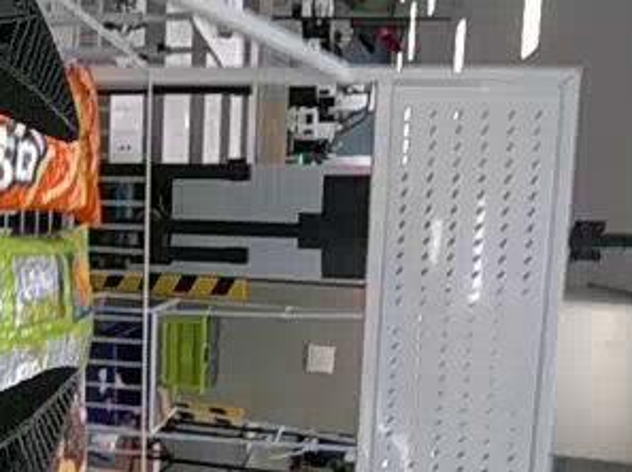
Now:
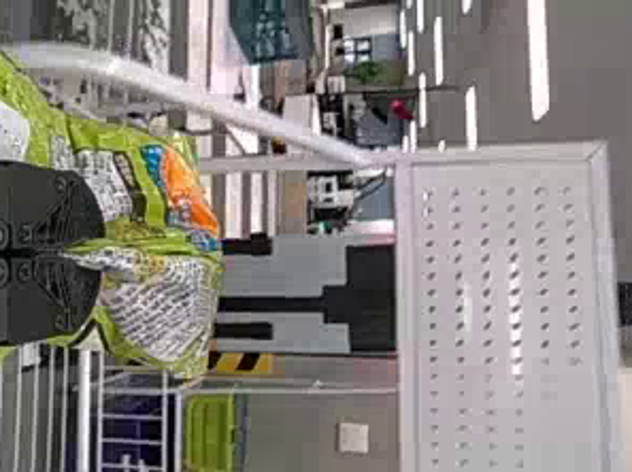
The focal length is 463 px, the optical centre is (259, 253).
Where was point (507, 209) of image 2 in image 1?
[481, 132]
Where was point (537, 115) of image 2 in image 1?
[525, 52]
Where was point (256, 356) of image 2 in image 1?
[231, 281]
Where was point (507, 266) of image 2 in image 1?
[475, 186]
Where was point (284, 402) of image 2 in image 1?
[256, 326]
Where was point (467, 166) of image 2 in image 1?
[446, 87]
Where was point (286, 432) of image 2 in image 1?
[256, 353]
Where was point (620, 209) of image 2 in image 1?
[591, 153]
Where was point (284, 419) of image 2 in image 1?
[255, 341]
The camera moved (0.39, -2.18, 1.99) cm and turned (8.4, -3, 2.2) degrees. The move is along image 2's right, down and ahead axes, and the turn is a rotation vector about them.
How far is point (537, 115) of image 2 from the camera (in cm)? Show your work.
In image 1: (525, 52)
Lens distortion: small
Corrected for the turn = (525, 52) rotated by (-8.4, 3, -2.2) degrees = (536, 114)
Shift in x = 536 - 537 = -1 px, too small to triangulate
Depth by eye ≈ 371.1 cm
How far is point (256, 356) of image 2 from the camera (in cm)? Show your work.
In image 1: (231, 281)
Lens distortion: small
Corrected for the turn = (231, 281) rotated by (-8.4, 3, -2.2) degrees = (257, 351)
Shift in y = 351 - 356 = -5 px, too small to triangulate
Depth by eye ≈ 219.4 cm
